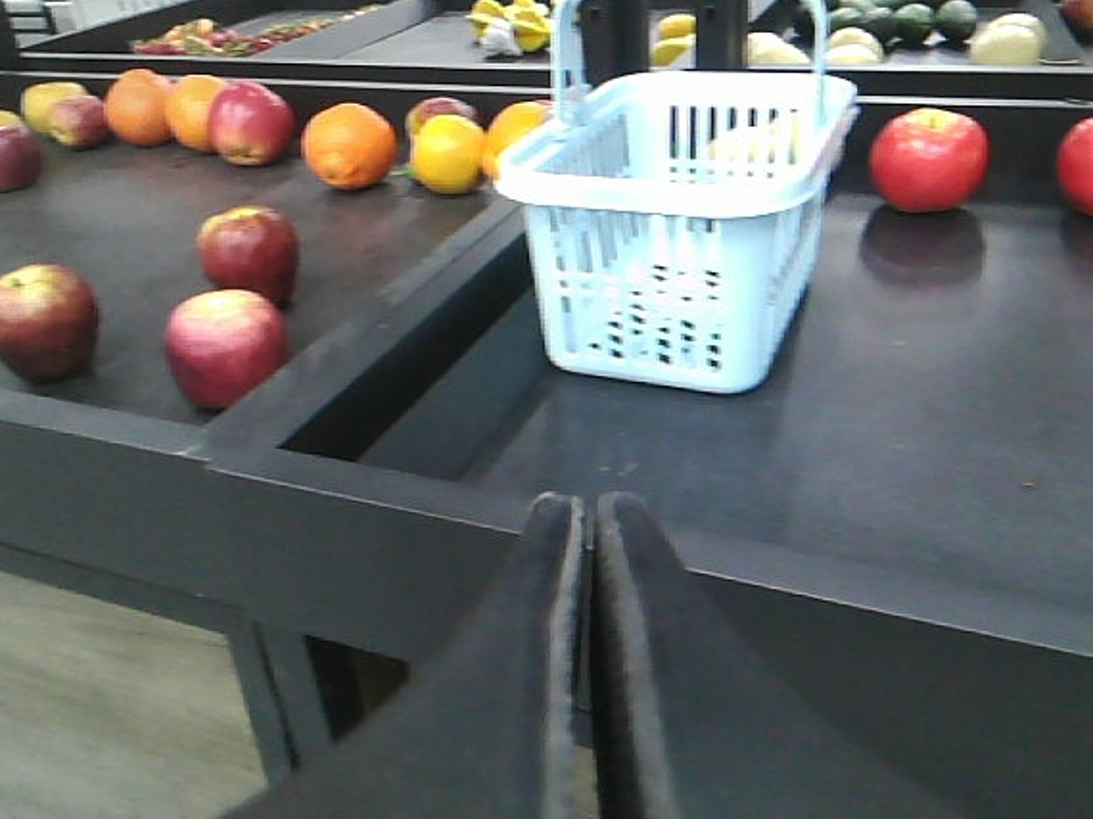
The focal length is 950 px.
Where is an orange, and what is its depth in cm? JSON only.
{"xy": [348, 137], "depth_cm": 101.4}
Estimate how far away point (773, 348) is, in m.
0.635
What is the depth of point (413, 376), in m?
0.600
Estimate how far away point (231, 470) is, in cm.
46.8
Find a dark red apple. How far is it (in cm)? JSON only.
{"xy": [250, 242], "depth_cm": 75.1}
